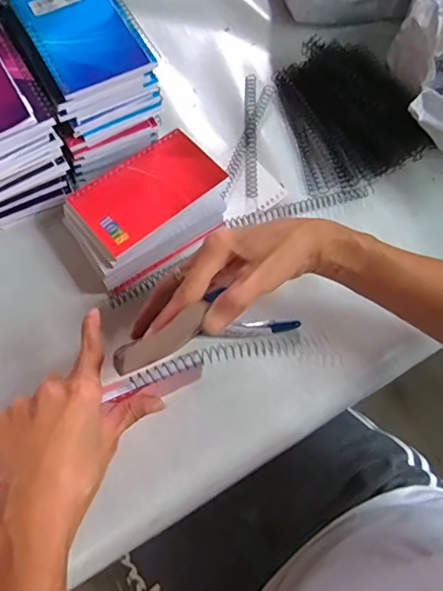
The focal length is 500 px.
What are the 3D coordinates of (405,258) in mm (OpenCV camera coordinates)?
(142, -29, 386)

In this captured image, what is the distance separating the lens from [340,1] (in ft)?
1.766

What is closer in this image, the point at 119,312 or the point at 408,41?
the point at 119,312

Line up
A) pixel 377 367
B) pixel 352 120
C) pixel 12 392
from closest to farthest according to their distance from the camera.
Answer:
pixel 12 392, pixel 377 367, pixel 352 120

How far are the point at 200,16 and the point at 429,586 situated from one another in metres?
0.624

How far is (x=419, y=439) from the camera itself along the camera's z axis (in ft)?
4.165

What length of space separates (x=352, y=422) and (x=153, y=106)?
1.354 ft

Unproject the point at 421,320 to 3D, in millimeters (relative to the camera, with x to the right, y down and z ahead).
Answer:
(161, 20, 403)

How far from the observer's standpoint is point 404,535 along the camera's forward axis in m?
0.437

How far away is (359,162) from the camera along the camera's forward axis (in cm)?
52.5

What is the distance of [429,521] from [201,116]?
18.19 inches

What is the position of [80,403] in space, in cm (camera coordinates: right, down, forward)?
(-9.1, 6.9, 32.5)

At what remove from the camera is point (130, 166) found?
0.467 m

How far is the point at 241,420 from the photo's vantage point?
436mm

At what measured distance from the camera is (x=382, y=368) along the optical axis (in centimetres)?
46.5

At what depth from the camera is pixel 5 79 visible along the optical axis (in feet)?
1.349

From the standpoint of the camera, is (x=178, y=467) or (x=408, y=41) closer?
(x=178, y=467)

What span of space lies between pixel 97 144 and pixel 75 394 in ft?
0.848

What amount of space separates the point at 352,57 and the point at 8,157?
37.3cm

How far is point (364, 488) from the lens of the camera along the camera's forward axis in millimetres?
532

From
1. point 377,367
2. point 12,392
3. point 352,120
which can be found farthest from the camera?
point 352,120

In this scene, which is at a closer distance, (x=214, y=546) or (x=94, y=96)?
(x=94, y=96)

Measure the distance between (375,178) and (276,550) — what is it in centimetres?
40.6
